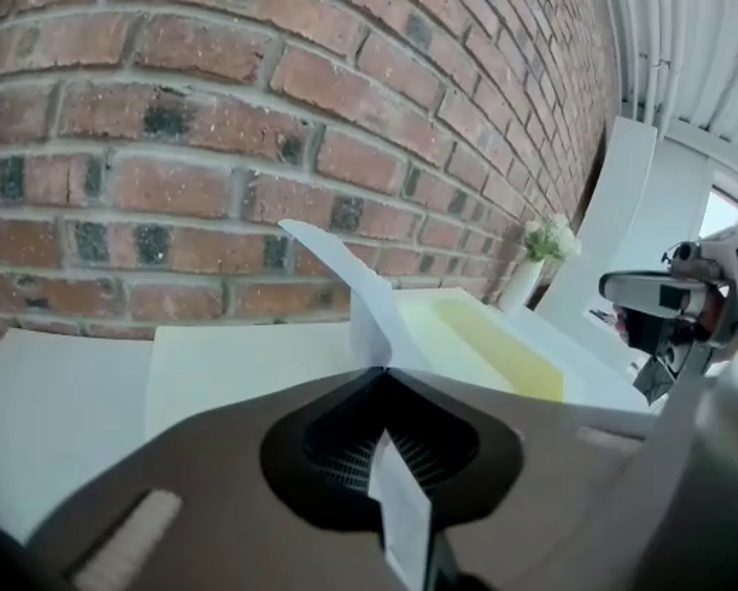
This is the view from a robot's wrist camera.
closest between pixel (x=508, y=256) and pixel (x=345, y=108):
Pixel (x=345, y=108).
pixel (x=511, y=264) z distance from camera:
613 millimeters.
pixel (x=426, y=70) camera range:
162 millimeters.
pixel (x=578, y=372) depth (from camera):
395 millimeters.
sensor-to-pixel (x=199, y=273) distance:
189 millimeters.
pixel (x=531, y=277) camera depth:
518 millimeters.
